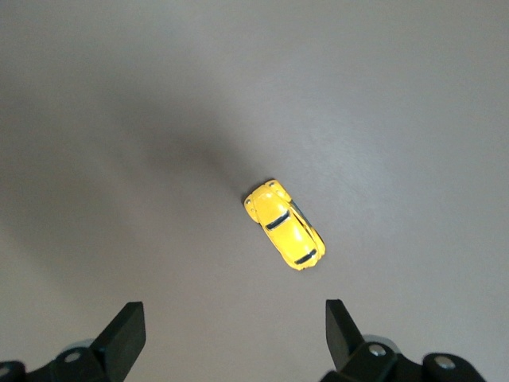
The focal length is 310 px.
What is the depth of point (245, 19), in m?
0.309
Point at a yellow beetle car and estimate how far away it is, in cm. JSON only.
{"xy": [269, 204], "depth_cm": 29.5}
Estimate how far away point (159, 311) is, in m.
0.366
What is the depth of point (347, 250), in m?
0.344
